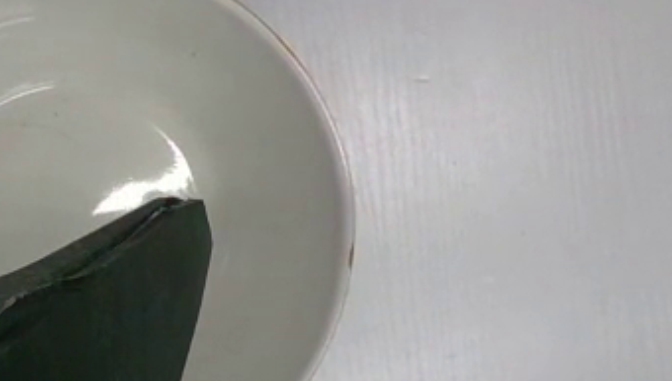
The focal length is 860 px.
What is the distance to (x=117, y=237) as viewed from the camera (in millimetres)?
125

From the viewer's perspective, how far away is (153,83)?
289 mm

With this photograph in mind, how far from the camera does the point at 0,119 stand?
0.275 m

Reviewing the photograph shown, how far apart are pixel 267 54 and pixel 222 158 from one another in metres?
0.053

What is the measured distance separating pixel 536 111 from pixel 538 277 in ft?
0.229

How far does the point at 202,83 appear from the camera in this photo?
287mm

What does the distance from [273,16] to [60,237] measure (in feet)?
0.352

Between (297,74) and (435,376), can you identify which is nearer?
(297,74)

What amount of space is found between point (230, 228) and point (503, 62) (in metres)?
0.131

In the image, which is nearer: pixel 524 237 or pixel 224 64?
pixel 224 64

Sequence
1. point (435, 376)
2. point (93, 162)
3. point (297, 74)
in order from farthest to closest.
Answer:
point (435, 376) > point (93, 162) > point (297, 74)

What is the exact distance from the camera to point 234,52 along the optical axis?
269 mm

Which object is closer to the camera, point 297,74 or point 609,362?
point 297,74

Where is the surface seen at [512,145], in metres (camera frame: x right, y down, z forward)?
(0.074, -0.019, 0.352)

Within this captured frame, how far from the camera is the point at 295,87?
0.876ft

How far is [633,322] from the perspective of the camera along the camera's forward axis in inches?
14.63

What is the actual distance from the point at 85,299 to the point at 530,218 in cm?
27.1

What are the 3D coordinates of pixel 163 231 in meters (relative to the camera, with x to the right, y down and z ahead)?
(-0.025, 0.006, 0.134)

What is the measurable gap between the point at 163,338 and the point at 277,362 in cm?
14.5

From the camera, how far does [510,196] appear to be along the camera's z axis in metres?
0.354

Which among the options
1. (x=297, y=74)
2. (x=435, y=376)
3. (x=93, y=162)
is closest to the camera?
(x=297, y=74)

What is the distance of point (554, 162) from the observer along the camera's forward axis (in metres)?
0.358

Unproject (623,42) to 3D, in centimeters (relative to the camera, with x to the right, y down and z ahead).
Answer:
(12.7, -6.5, 36.4)
